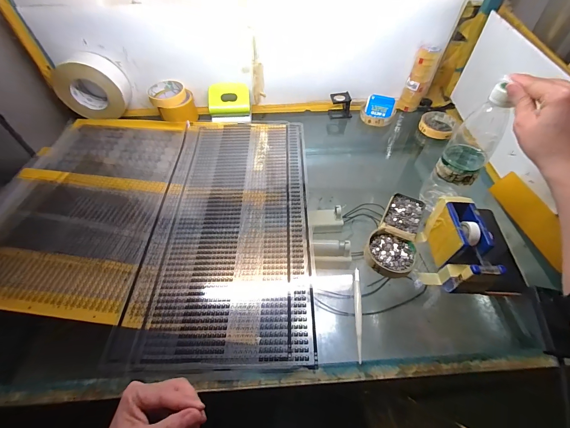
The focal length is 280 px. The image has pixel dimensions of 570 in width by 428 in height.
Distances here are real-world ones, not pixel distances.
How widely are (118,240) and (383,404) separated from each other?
106.5cm

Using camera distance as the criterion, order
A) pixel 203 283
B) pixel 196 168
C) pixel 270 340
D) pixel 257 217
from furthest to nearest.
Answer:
1. pixel 196 168
2. pixel 257 217
3. pixel 203 283
4. pixel 270 340

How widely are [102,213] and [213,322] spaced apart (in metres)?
0.319

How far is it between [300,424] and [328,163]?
66.5cm

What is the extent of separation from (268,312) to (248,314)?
0.029 meters

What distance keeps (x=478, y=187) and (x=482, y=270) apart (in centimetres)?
29.5

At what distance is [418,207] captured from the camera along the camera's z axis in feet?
1.698

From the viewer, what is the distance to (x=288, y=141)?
62.9 cm

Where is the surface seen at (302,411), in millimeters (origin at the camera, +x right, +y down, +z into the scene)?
(38, 426, 593)

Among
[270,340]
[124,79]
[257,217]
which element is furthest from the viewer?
[124,79]

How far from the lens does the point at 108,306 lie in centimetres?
41.4

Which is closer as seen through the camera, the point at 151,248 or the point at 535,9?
the point at 151,248

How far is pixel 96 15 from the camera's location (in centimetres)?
60.0

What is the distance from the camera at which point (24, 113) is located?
87.2 cm

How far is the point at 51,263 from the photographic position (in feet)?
1.506

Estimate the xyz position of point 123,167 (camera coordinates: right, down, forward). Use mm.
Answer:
(-354, -101, 605)

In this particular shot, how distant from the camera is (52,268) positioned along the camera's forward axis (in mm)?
453

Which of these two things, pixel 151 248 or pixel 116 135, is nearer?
pixel 151 248

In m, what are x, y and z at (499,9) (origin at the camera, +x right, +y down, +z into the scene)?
(0.460, -0.438, 0.591)

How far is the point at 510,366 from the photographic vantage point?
1.204 feet

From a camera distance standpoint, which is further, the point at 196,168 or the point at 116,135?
the point at 116,135

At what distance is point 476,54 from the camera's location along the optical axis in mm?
643

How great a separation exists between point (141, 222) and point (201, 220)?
111mm
